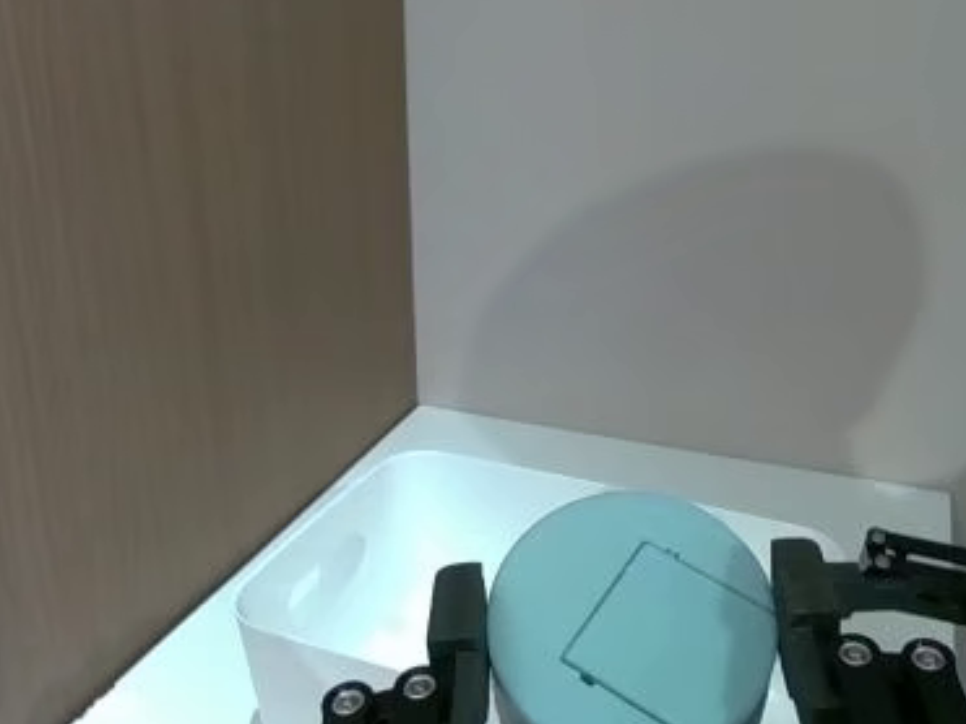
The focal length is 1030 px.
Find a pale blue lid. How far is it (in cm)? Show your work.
Position in the image: (631, 608)
Opposite edges: (490, 648), (774, 648)
Size in the image = 774 − 490 = 284 px
Actual size ≈ 4.7 cm
Depth = focal length × actual size / size in the image = 1030 × 4.7 / 284 = 17.0 cm
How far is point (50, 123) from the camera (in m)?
0.538
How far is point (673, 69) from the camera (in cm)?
81.4
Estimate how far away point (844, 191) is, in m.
0.800
